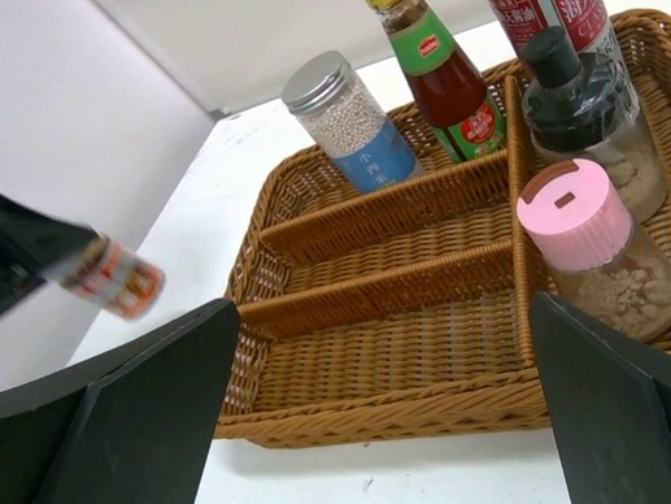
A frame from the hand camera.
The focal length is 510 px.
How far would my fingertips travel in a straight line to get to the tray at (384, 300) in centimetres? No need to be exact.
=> 24cm.
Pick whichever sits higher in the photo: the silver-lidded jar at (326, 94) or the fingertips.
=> The silver-lidded jar at (326, 94).
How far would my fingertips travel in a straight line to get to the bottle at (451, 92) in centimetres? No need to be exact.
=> 24cm.
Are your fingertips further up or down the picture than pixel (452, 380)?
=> Up.
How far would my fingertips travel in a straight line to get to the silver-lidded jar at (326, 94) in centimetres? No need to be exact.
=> 26cm.
